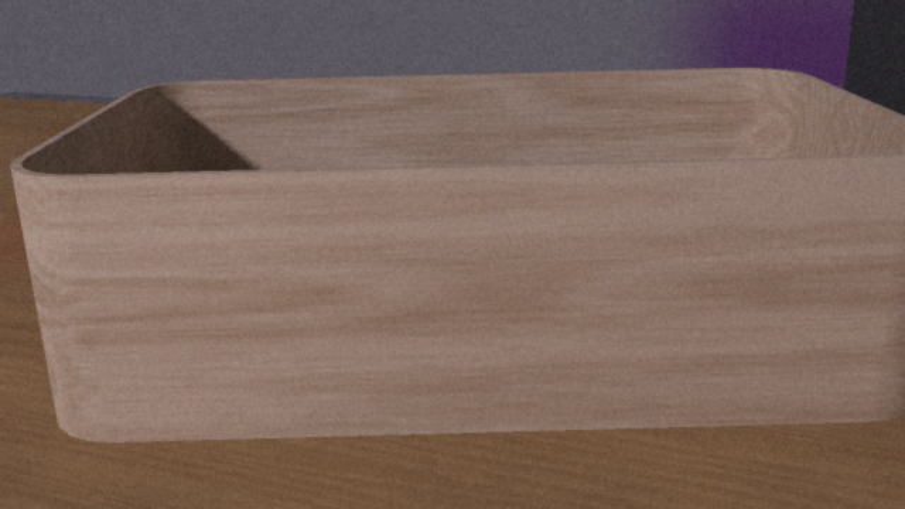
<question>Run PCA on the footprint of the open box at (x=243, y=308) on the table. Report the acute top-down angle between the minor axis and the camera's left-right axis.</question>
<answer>89°</answer>
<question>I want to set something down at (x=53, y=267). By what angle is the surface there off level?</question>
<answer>90°</answer>
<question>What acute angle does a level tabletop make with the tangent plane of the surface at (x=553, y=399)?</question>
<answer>90°</answer>
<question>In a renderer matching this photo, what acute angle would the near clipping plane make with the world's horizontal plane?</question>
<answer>70°</answer>
